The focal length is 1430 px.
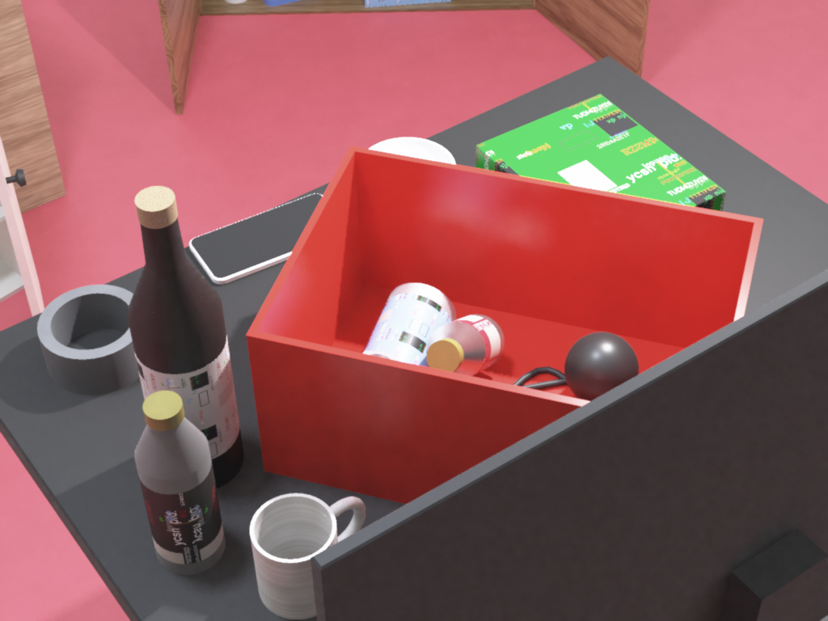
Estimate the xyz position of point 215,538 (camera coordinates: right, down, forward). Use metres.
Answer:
(-0.164, 0.188, 1.182)

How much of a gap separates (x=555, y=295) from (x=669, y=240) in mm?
136

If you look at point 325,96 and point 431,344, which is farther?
point 325,96

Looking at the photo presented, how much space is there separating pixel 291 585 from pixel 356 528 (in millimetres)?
86

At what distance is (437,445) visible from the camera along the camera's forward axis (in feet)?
3.86

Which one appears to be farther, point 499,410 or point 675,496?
point 499,410

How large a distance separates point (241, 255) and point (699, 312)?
46.6 cm

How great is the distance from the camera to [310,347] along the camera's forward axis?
1.14 meters

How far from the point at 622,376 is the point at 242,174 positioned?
1.67 metres

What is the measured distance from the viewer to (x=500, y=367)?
4.445ft

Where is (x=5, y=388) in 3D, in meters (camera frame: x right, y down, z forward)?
(-0.384, 0.073, 1.348)

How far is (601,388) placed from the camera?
127.0cm

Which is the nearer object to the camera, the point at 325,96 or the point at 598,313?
the point at 598,313

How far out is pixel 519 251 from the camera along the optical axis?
53.13 inches

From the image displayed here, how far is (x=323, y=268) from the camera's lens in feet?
4.27

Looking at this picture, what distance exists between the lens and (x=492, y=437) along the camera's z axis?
1.15m

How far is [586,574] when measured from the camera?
2.422 ft
